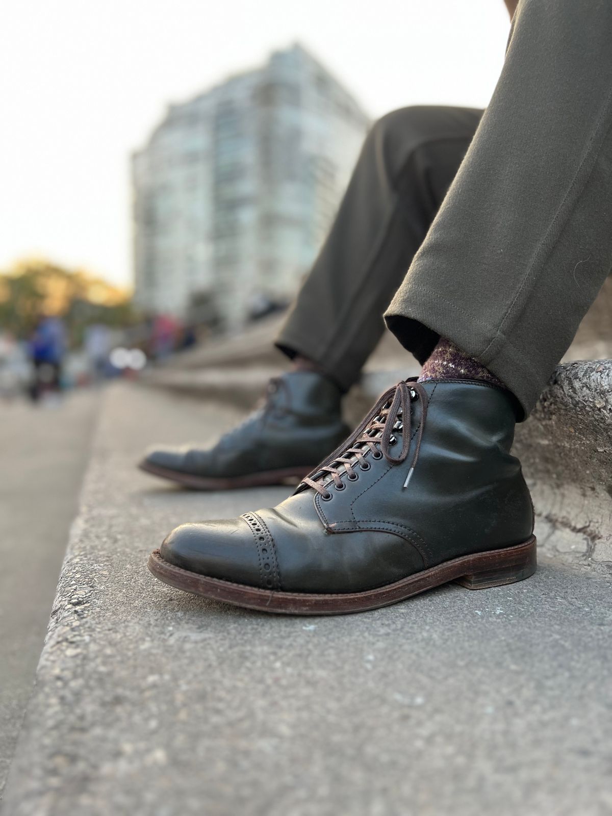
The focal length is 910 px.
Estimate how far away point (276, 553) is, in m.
0.68
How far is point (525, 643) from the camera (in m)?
0.63
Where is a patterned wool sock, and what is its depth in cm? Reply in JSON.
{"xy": [455, 365], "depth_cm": 75.3}
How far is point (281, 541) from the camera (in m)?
0.68
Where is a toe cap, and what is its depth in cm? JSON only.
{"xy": [215, 551], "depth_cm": 66.8}
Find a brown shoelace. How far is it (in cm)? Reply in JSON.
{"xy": [375, 439], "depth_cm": 73.7}
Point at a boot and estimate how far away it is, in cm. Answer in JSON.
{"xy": [378, 514], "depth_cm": 71.4}
